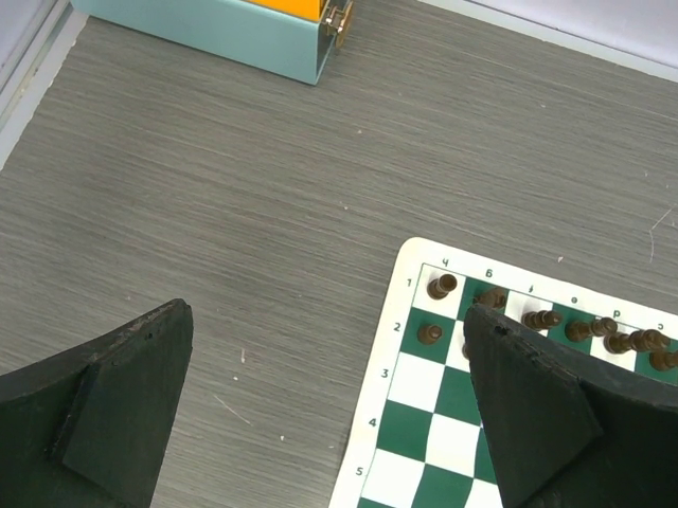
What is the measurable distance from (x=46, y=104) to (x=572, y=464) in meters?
0.457

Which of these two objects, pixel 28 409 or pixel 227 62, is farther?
pixel 227 62

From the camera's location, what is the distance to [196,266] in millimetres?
361

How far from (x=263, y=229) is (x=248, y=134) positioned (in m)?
0.086

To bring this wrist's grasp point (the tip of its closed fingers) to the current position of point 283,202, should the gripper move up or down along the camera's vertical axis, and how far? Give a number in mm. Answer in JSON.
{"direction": "up", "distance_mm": 61}

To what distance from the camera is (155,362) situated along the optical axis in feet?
0.383

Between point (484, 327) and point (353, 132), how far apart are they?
30.1 cm

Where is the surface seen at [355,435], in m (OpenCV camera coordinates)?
(0.012, 0.134, 0.336)

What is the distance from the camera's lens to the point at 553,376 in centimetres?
8.7

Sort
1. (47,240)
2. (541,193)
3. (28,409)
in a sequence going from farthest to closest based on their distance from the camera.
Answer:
1. (541,193)
2. (47,240)
3. (28,409)

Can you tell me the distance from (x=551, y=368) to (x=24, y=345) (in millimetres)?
375

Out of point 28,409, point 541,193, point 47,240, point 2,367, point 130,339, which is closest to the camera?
point 28,409

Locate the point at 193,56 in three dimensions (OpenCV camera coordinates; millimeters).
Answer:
(-131, -177, 408)

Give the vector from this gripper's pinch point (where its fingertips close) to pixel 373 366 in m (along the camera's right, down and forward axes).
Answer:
(0.030, 0.067, 0.201)

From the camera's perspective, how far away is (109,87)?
39.6cm

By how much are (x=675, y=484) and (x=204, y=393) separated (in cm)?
32.2

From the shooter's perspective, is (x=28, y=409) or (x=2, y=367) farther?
(x=2, y=367)

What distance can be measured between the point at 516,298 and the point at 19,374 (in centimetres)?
35.0

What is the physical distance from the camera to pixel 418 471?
33.2 cm

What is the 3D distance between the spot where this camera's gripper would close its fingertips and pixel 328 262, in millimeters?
220

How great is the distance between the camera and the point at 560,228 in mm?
389

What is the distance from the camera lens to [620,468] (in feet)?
0.222

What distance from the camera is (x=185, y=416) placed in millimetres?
333

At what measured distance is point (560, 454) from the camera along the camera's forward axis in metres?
0.085

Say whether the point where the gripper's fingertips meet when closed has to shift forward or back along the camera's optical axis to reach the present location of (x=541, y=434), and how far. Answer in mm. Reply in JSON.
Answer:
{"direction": "back", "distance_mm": 57}

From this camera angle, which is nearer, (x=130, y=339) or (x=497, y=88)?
(x=130, y=339)

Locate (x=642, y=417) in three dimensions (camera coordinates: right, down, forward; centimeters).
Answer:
(4.2, 2.2, 6.3)
